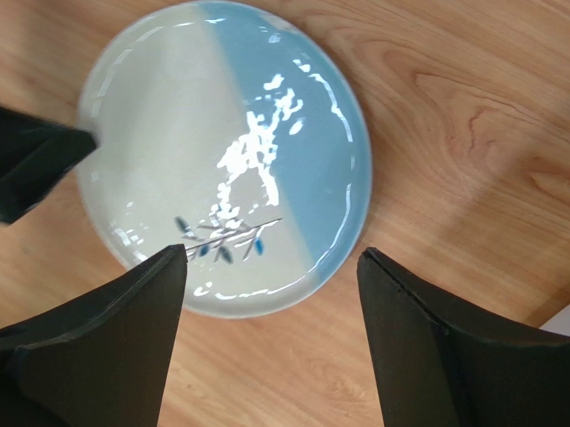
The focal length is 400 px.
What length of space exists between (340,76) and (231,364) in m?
0.232

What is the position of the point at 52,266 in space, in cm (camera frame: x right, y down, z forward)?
(-20.1, 4.6, 34.1)

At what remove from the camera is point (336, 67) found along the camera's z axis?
0.237 m

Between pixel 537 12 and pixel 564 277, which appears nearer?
pixel 537 12

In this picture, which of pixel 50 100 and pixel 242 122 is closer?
pixel 242 122

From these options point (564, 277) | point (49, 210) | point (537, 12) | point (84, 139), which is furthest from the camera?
point (49, 210)

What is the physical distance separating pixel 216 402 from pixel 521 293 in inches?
9.70

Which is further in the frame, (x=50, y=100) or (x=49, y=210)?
(x=49, y=210)

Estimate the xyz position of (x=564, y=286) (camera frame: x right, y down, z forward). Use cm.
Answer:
(16.4, 4.3, 24.2)

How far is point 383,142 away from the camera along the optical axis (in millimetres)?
244

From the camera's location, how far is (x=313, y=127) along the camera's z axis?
9.58 inches

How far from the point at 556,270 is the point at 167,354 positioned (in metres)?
0.227

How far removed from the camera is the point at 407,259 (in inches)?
10.28

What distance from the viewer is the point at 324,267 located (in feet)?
0.875

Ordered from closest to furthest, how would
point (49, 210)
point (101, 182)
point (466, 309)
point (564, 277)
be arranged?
point (466, 309) → point (564, 277) → point (101, 182) → point (49, 210)

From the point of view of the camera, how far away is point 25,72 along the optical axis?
0.959ft

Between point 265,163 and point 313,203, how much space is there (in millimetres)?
40

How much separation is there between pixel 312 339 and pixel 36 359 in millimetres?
256

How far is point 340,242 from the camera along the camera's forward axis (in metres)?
0.259

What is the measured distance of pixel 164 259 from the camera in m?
0.127

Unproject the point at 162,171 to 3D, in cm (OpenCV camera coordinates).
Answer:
(-8.5, -2.9, 27.8)

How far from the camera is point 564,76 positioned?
0.695 feet

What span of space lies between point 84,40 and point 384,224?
240 mm
